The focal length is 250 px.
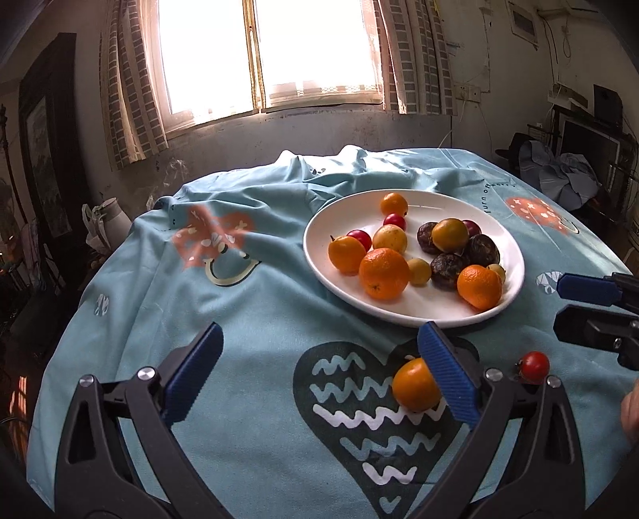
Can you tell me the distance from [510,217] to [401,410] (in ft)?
1.136

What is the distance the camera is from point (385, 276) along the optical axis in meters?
0.197

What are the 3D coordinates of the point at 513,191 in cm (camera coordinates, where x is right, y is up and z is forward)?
(38.9, 12.5, 36.9)

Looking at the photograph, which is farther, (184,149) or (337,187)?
(184,149)

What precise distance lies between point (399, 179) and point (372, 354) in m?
0.331

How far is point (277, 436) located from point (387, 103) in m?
1.073

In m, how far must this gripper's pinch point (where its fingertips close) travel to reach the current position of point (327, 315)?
0.072

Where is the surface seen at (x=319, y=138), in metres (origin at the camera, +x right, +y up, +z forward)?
(-0.002, 0.510, 1.011)

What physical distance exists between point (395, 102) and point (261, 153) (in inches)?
24.61

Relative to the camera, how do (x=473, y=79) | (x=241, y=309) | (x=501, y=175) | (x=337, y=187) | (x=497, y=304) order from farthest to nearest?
(x=473, y=79) → (x=501, y=175) → (x=337, y=187) → (x=241, y=309) → (x=497, y=304)

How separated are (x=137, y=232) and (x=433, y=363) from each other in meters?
0.456

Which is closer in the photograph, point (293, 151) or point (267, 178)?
point (267, 178)

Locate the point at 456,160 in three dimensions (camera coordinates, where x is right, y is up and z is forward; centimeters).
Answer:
(36.1, 24.4, 54.2)

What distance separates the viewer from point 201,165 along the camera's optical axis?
1.013 meters

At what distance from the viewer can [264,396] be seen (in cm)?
15.9

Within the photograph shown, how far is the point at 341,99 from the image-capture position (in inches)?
35.52

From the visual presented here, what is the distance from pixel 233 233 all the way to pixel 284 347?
19.2 cm

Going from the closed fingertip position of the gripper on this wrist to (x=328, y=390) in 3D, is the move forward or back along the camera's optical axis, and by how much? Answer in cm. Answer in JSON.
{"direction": "forward", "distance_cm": 2.8}

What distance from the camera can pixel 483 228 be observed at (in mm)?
277

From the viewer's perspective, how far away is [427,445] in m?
0.115

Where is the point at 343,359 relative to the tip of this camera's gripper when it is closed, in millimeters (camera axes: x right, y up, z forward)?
(18, -47, 47)

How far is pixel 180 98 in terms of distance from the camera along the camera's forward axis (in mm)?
872

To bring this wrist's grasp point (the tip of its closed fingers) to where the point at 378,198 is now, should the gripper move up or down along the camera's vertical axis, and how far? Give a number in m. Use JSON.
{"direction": "up", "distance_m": 0.117}

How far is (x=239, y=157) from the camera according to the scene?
1.020 m

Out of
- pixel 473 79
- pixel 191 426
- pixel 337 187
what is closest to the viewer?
pixel 191 426

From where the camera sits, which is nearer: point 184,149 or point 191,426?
point 191,426

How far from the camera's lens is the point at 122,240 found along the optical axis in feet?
2.306
